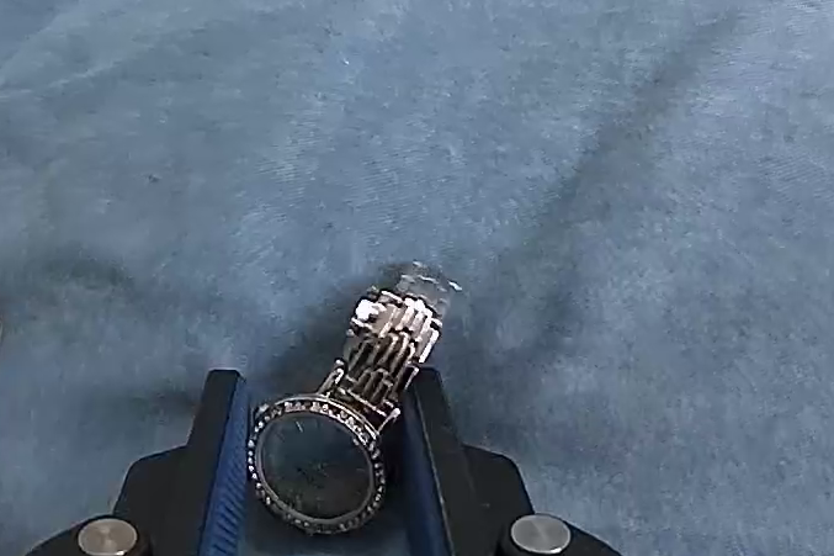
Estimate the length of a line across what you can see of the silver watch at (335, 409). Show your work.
True span ≈ 3.9 cm
Edge pixels: (294, 526), (379, 288)
Span in the image = √((379 − 294)² + (526 − 288)²) = 253 px
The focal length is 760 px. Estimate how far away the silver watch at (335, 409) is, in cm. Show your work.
Distance = focal length × true span / span in the image = 760 × 3.9 / 253 = 11.7 cm
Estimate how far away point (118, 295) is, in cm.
14.5
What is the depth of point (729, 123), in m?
0.113
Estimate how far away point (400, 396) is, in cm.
10.9
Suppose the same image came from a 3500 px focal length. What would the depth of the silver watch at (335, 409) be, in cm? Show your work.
Distance = focal length × true span / span in the image = 3500 × 3.9 / 253 = 54.0 cm
